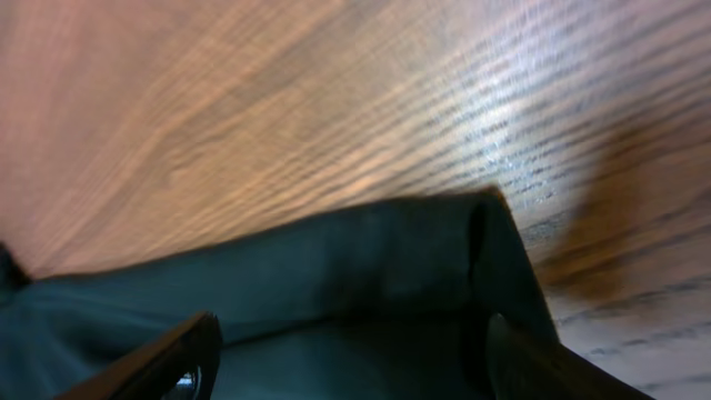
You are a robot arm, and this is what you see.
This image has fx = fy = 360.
**Question:** how far forward must the claw go to be level with the black fabric at [341, 293]
In meters, please. Answer in a sentence.
**Answer:** In the pointing direction, the distance still to close between the jaws and the black fabric at [341, 293] is 0.041 metres.

**Question:** Side offset from my fingertips to the black fabric at [341, 293] in meters? Answer in a sentence.
**Answer:** Laterally, the black fabric at [341, 293] lies away from the gripper tips by 0.004 metres to the left.

